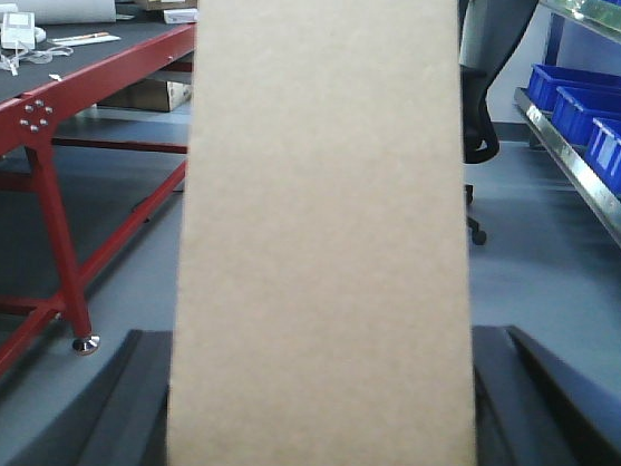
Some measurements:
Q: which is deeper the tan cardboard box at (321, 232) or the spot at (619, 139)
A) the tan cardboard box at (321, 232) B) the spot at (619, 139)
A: B) the spot at (619, 139)
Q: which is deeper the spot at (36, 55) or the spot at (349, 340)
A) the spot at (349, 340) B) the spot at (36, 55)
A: B) the spot at (36, 55)
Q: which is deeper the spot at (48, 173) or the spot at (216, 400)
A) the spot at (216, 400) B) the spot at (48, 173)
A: B) the spot at (48, 173)
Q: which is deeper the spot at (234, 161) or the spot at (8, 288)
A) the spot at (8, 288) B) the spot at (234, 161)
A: A) the spot at (8, 288)
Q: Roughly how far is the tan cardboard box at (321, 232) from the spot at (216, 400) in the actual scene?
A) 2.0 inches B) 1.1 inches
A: B) 1.1 inches
